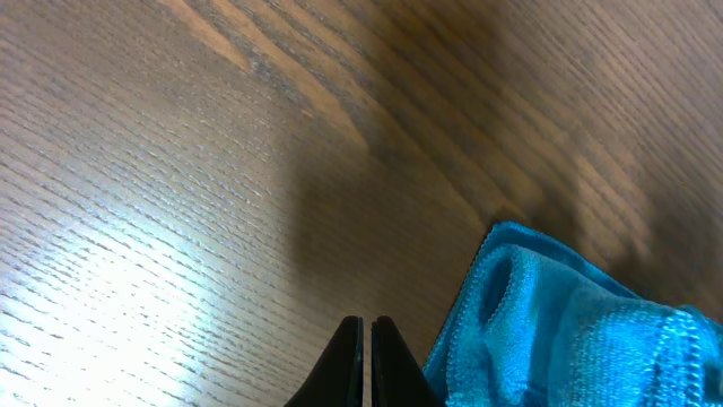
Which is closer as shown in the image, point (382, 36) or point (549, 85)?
point (382, 36)

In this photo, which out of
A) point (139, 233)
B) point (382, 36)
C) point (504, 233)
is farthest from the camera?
point (504, 233)

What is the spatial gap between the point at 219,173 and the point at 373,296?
8.8 centimetres

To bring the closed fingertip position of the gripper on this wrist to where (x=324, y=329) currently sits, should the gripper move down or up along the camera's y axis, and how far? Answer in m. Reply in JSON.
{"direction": "down", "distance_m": 0.024}

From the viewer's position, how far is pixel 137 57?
0.141 m

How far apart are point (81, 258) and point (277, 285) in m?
0.075

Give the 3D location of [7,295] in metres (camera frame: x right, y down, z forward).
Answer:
(-0.132, 0.034, 0.134)

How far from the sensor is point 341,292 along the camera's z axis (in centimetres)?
16.9

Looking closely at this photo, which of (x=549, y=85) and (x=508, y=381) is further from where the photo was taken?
(x=549, y=85)

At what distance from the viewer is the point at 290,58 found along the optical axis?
15.6cm

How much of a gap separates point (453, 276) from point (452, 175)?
0.050m

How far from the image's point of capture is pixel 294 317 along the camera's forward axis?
16.4 centimetres

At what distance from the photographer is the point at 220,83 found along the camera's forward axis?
0.490ft

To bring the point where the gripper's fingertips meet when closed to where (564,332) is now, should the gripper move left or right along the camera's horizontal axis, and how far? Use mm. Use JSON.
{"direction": "right", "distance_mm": 81}

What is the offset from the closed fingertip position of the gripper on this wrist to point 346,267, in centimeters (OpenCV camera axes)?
(-0.7, -0.5, 7.4)

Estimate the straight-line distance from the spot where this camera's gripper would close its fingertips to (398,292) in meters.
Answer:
0.084

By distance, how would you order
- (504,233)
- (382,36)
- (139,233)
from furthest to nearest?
(504,233)
(382,36)
(139,233)

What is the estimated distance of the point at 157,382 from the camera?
0.150 meters

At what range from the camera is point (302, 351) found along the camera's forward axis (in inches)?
6.53

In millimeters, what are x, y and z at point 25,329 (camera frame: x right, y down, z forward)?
(-127, 47, 136)

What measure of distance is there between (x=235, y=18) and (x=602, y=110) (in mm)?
195

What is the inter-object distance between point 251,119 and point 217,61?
0.026 m

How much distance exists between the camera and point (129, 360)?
147 millimetres

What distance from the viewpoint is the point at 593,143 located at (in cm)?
20.3

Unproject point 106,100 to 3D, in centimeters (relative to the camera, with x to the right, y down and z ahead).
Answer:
(-9.8, -4.0, 13.9)

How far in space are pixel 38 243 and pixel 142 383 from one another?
68 mm
